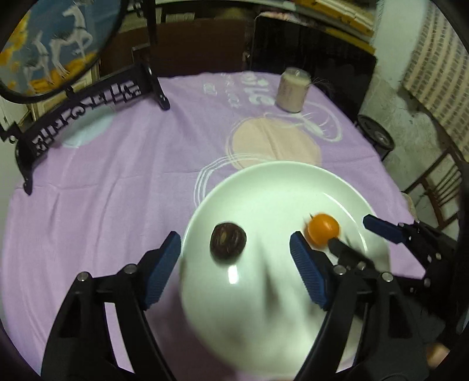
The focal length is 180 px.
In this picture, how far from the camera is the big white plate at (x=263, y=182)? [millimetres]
The big white plate at (x=263, y=182) sits about 219 millimetres away.
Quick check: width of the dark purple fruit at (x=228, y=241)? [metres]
About 0.035 metres, judging by the image.
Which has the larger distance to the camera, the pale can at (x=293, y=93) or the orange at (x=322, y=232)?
The pale can is more distant.
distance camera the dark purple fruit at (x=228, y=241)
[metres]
The depth is 0.171 metres.
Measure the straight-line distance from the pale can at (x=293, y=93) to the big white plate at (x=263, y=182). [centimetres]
Around 22.9 centimetres.
